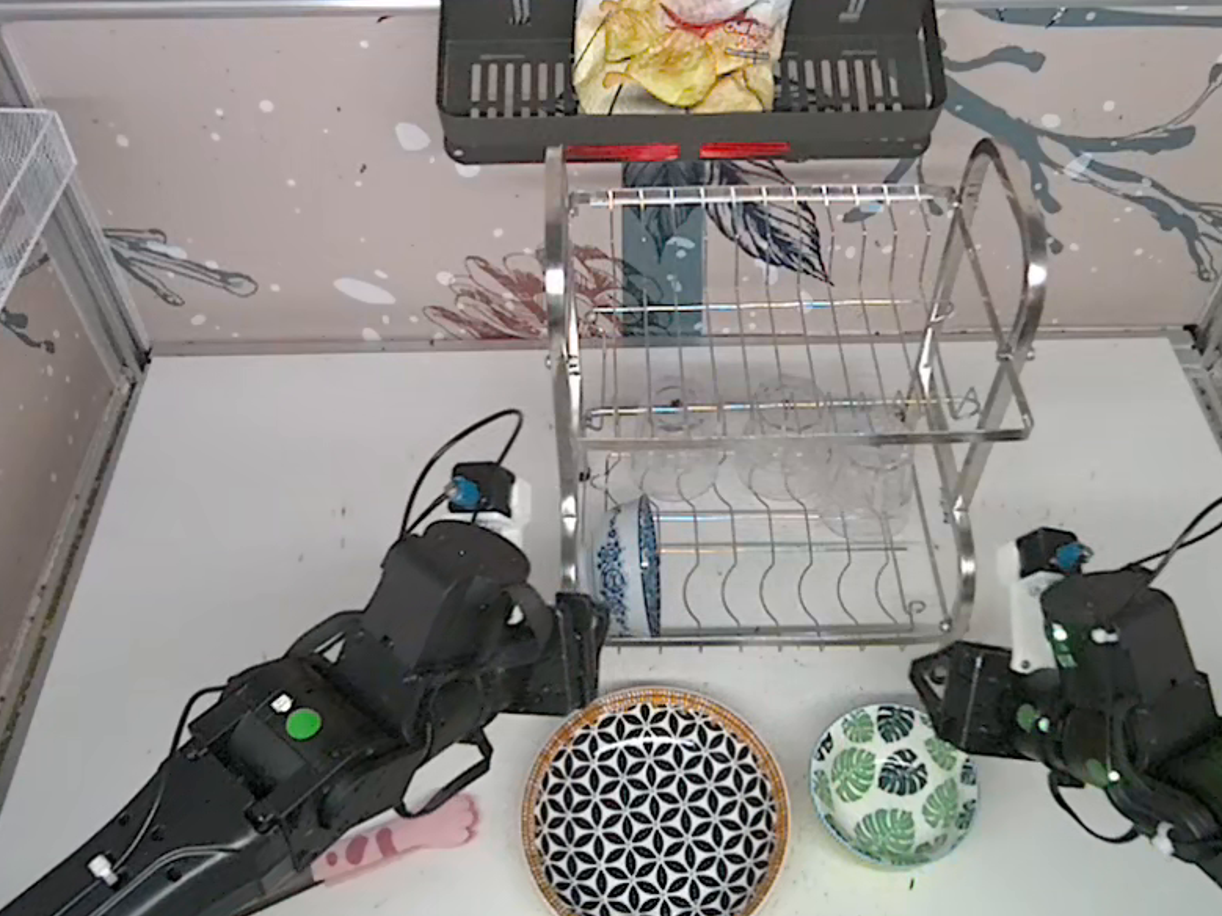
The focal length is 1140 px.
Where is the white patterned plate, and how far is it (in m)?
(658, 821), 0.877 m
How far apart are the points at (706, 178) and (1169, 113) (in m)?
0.44
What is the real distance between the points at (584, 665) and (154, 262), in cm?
77.4
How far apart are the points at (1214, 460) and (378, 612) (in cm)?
93.1
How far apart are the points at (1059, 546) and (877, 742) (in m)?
0.24
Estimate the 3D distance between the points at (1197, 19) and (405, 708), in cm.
91.0
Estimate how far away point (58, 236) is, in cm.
113.8
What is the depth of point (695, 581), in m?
0.98
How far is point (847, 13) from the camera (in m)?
0.95
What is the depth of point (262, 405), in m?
1.22
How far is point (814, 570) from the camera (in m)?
0.99
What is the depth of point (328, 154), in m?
1.10
